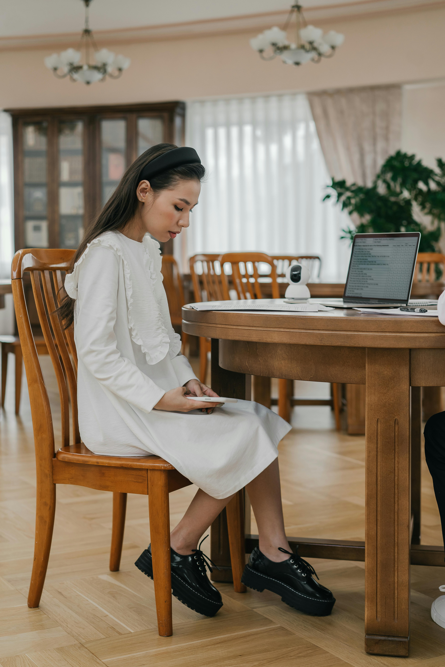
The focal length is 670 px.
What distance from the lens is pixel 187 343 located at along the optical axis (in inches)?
215

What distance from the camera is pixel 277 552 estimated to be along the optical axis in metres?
1.43

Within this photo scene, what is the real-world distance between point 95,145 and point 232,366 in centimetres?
577

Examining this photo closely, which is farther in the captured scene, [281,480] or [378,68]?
[378,68]

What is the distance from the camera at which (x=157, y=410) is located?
1.34 metres

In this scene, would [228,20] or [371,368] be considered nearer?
[371,368]

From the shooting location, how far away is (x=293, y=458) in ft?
9.21

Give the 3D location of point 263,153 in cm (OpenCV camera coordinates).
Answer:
(41, -180, 668)

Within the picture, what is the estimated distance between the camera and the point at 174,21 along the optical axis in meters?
6.20

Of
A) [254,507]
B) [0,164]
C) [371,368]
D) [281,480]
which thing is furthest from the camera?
[0,164]

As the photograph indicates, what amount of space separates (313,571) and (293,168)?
5.60 m

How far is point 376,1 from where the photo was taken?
568cm

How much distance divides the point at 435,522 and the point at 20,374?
2.52m

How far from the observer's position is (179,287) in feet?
15.7

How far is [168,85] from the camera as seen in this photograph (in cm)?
661

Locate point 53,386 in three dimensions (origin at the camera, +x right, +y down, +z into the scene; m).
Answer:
(-1.15, 0.36, 4.53)

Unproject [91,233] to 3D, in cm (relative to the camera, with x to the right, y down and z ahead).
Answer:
(-28, -22, 144)

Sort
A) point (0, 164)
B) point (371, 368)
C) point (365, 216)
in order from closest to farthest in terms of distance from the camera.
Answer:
point (371, 368)
point (365, 216)
point (0, 164)

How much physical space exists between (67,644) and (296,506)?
1.03 meters

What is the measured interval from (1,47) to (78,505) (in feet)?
19.9

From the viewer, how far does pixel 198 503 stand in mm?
1408

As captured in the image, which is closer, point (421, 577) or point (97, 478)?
point (97, 478)

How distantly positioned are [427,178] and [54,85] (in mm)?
3881
